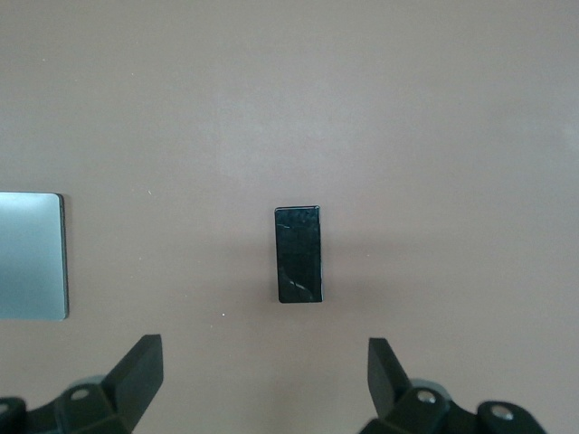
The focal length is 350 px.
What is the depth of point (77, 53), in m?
0.543
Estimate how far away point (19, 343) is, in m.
0.592
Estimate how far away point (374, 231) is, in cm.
56.8
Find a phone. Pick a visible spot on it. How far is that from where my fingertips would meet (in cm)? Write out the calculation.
Where the fingertips would meet: at (268, 345), depth ≈ 16.4 cm
Phone: at (299, 254), depth ≈ 56.1 cm
Ahead = object depth - fingertip depth = 56.1 - 16.4 = 39.7 cm
Right of the fingertips ≈ 2.4 cm
Down from the fingertips ≈ -0.2 cm
Distance = √(ahead² + right² + down²) = √(39.7² + 2.4² + (-0.2)²) = 39.8 cm
